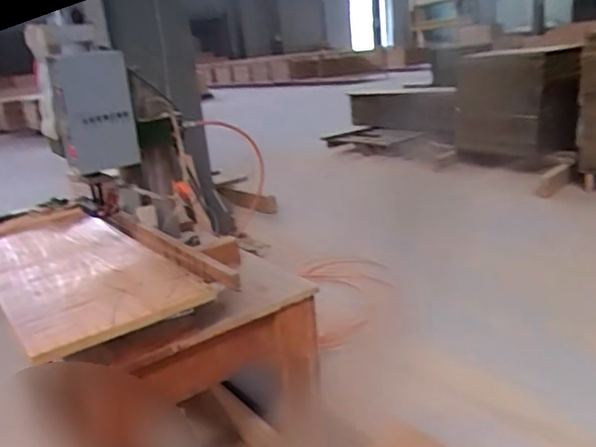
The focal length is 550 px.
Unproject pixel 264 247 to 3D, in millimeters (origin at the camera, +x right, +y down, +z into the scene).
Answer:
(-148, 102, 2407)

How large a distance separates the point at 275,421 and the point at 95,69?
832 millimetres

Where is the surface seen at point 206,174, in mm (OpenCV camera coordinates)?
(-457, -244, 2762)

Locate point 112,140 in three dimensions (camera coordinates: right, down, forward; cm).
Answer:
(-36.7, -16.3, 109.4)

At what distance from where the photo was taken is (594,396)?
1354 millimetres

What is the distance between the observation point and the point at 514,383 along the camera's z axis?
1.441 meters

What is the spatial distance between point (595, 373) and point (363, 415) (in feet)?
2.044

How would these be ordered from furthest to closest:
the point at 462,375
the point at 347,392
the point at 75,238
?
the point at 347,392
the point at 462,375
the point at 75,238

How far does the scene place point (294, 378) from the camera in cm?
124.7

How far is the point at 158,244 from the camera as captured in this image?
1.211 metres

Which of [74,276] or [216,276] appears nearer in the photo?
[216,276]

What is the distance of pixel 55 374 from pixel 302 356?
2.094ft

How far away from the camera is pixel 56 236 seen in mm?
1363

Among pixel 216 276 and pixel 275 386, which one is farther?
pixel 275 386

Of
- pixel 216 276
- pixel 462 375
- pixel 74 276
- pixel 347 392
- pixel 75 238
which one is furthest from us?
pixel 347 392

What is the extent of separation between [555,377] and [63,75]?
1358mm

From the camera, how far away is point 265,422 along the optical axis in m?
1.231

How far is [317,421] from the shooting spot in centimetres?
125.8

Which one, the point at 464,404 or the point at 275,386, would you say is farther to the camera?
the point at 464,404

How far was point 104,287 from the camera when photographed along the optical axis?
1170 mm

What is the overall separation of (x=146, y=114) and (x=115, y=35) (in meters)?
1.044

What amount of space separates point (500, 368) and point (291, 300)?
0.707 m

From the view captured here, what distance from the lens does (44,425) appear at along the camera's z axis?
141.4 centimetres
